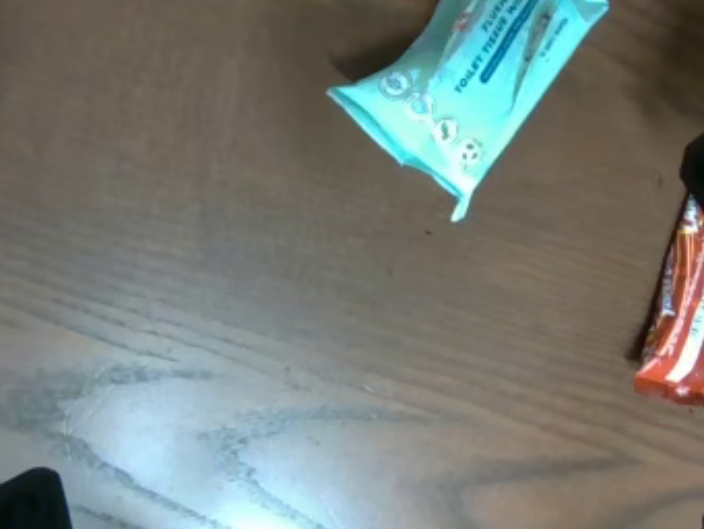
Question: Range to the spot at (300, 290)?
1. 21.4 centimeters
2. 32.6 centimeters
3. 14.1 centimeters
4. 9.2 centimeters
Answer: 2

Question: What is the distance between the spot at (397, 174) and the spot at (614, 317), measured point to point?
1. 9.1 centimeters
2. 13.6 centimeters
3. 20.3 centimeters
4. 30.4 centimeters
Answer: 2

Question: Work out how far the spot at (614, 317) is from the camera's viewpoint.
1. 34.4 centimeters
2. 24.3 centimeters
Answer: 1

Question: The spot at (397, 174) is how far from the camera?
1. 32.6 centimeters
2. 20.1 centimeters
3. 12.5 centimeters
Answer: 1

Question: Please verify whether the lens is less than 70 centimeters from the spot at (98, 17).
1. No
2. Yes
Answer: 2

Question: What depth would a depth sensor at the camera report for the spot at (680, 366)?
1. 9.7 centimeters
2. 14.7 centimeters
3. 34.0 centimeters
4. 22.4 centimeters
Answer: 3

